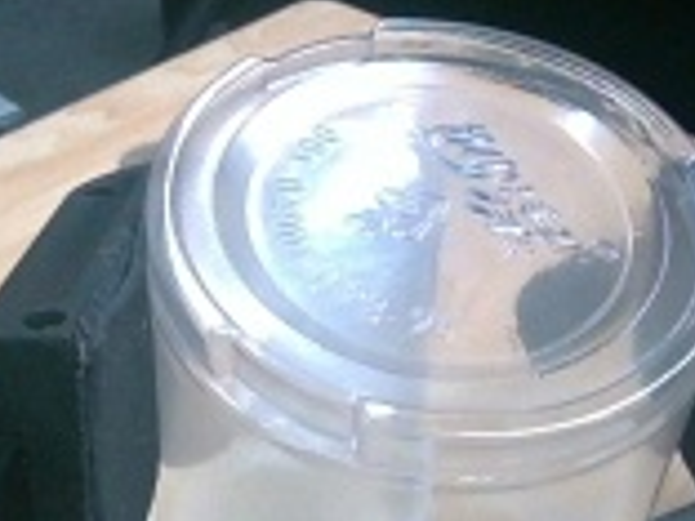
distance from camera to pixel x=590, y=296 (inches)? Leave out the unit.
3.3
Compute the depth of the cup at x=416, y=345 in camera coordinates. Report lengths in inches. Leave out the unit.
3.1
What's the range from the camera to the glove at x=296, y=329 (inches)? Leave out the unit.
not in this picture
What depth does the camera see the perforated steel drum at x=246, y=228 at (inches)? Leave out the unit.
not in this picture
